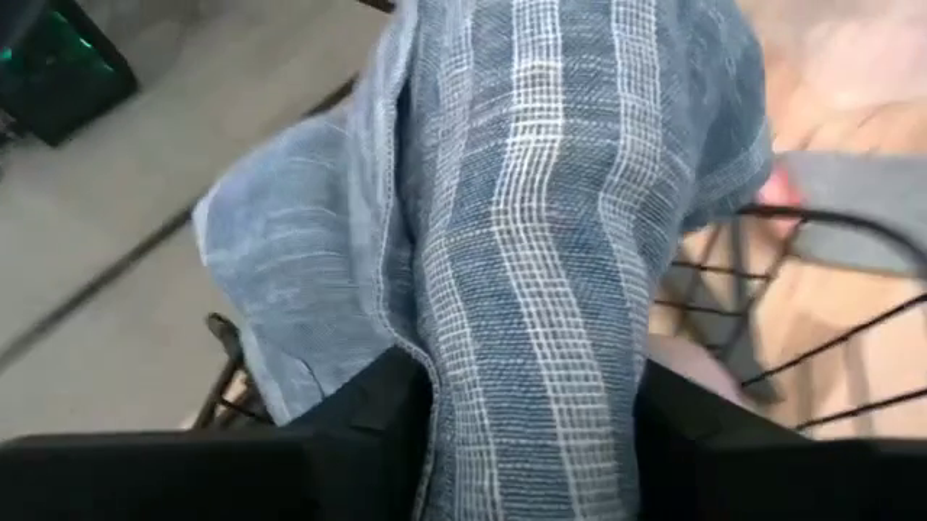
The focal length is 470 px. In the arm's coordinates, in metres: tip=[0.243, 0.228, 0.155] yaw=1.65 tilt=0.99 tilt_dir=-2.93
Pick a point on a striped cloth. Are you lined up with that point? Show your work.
Striped cloth: at (529, 361)
Where the gripper would land if lowered straight down: (509, 347)
Offset right in the picture ≈ 0.006 m
Offset up in the picture ≈ -0.018 m
Picture right, in the arm's axes = (cos(yaw), sin(yaw)) = (cos(1.65), sin(1.65)) = (-0.079, 0.997)
Picture up, in the arm's axes = (-sin(yaw), cos(yaw)) = (-0.997, -0.079)
Move = offset right * picture right + offset up * picture up = 0.006 * (-0.079, 0.997) + (-0.018) * (-0.997, -0.079) = (0.017, 0.007) m
New position = tip + move = (0.243, 0.228) + (0.017, 0.007) = (0.260, 0.235) m
Distance to move = sqrt(0.017^2 + 0.007^2) = 0.018 m
Lined up (within 0.02 m)? 0.018 < 0.02, so yes
